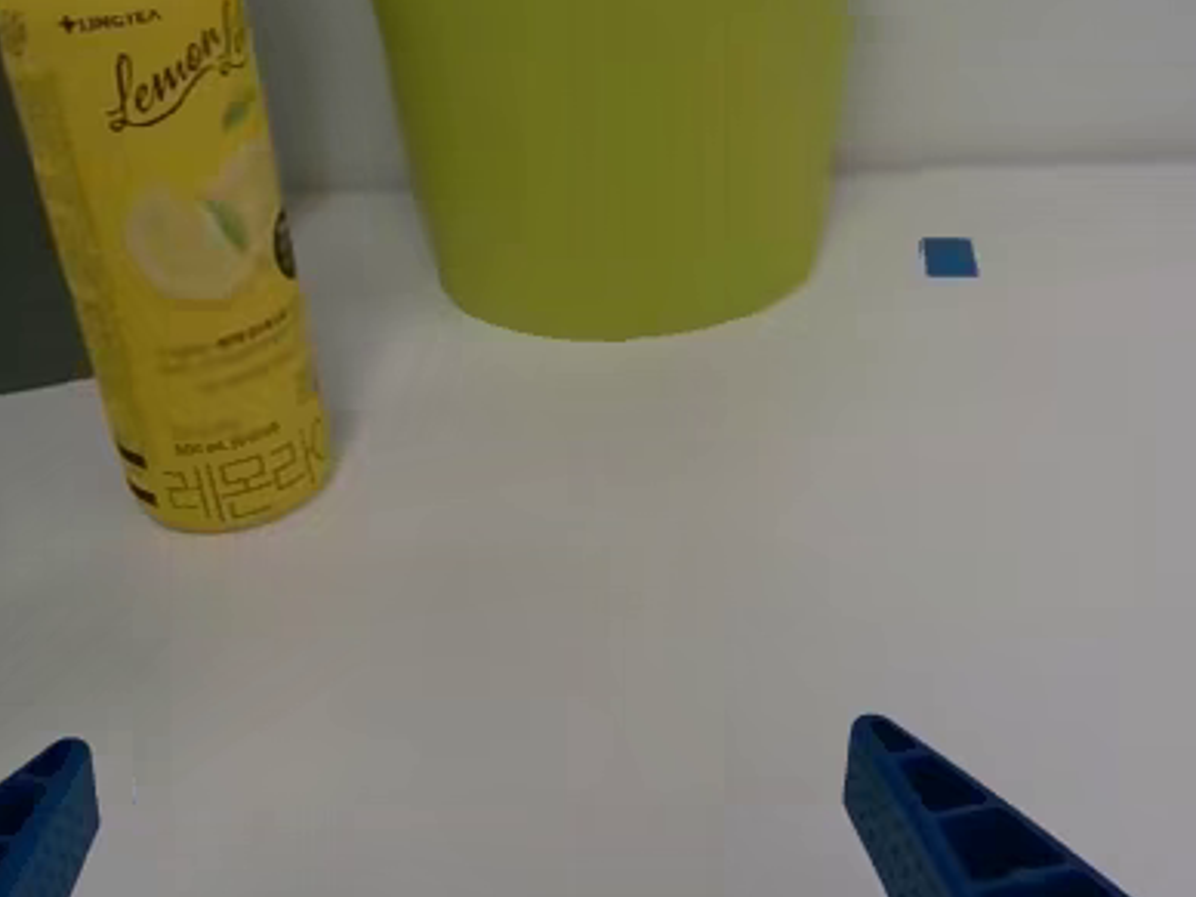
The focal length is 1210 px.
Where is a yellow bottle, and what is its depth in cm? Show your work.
Position in the image: (131, 63)
Edge pixels: (38, 170), (263, 104)
Span in the image = √((263 - 38)² + (170 - 104)²) = 234 px
True span ≈ 6.1 cm
Depth = focal length × true span / span in the image = 1210 × 6.1 / 234 = 31.5 cm
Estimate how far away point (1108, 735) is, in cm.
25.8
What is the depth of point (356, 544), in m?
0.352
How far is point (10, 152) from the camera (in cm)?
41.3
